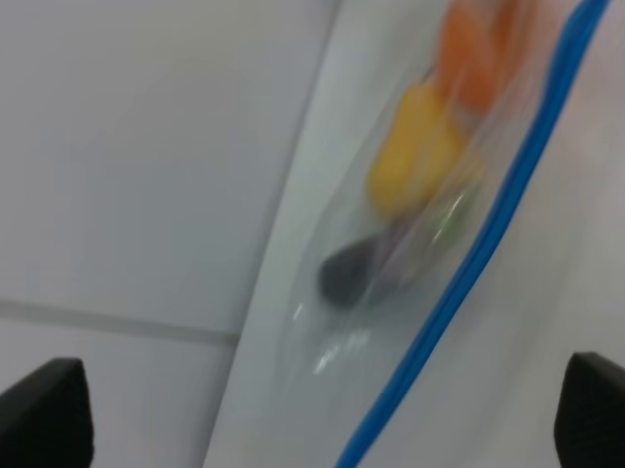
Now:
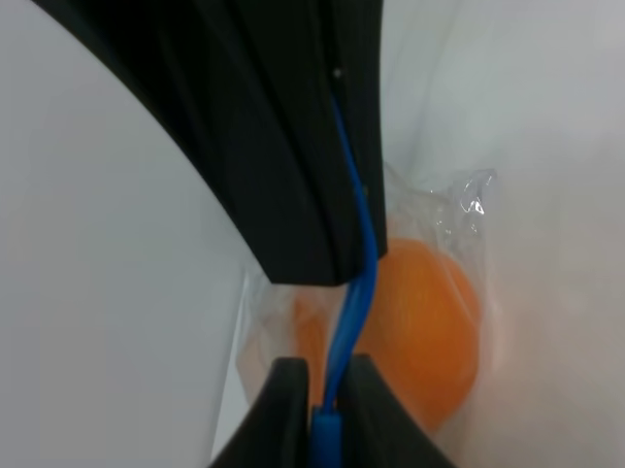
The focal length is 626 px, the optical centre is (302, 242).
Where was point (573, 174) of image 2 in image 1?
out of view
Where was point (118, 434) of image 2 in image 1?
[232, 151]
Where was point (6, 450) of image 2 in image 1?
[158, 143]
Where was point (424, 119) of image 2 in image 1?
out of view
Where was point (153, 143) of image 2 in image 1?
out of view
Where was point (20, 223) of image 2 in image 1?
out of view
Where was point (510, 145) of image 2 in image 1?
out of view
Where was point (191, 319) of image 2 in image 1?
[284, 72]
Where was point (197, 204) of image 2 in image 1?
out of view
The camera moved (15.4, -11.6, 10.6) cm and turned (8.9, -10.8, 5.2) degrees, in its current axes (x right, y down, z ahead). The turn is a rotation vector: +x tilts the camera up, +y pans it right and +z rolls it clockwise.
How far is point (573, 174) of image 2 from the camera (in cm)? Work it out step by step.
Same point in image 1: out of view, so can't triangulate
Depth by eye ≈ 27.4 cm
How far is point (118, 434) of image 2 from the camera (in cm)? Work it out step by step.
Same point in image 1: (232, 151)
Lens distortion: small
Without the rotation = (232, 151) rotated by (-8.9, 10.8, -5.2) degrees = (347, 250)
Shift in x = 347 − 118 = 229 px
Pixels from centre = 347 − 302 = 45 px
Depth = (focal length × move right − pixels from centre × move ahead) / shift = (626 × 15.4 − 45 × 10.6) / 229 = (9640.4 − 477) / 229 = 9163.4 / 229 = 40.0 cm
